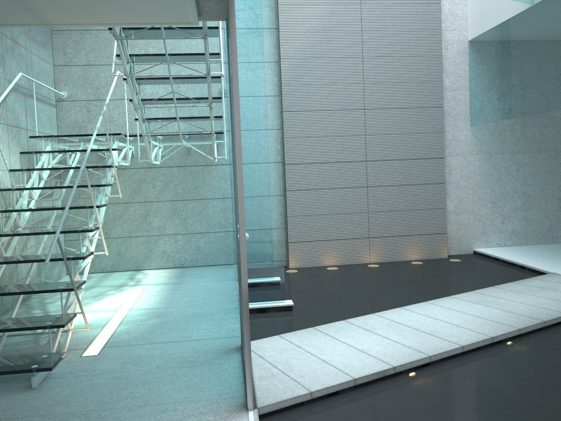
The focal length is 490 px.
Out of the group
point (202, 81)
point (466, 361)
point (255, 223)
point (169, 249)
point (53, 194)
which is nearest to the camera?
point (466, 361)

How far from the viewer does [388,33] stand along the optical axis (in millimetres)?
5840

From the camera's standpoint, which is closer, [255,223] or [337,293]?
[255,223]

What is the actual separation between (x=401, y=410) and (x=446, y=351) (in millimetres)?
694

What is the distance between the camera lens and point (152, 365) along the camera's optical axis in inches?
111

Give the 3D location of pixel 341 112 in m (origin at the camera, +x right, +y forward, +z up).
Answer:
(0.72, 5.81, 0.98)

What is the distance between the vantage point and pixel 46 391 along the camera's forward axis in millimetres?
2546

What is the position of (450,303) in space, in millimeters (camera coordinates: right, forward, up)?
(1335, 3823, -868)

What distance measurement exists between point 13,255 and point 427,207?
451 centimetres

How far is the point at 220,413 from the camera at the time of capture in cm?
223

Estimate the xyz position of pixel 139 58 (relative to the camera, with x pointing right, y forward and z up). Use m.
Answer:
(-1.17, 4.02, 1.11)

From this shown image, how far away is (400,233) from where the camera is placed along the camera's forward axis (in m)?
5.94

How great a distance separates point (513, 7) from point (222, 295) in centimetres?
425

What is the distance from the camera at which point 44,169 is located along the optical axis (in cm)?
410

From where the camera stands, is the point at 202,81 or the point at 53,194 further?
the point at 53,194

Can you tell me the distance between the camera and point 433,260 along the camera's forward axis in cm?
591

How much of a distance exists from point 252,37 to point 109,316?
2526 mm

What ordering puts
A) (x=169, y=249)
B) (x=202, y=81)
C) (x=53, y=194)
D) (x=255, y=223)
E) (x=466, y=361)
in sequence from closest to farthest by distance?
(x=466, y=361) → (x=255, y=223) → (x=202, y=81) → (x=53, y=194) → (x=169, y=249)

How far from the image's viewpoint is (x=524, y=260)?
541 centimetres

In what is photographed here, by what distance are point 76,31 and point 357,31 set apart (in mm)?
3266

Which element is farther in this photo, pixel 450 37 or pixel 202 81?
pixel 450 37

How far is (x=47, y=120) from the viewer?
530cm

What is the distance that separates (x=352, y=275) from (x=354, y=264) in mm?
615
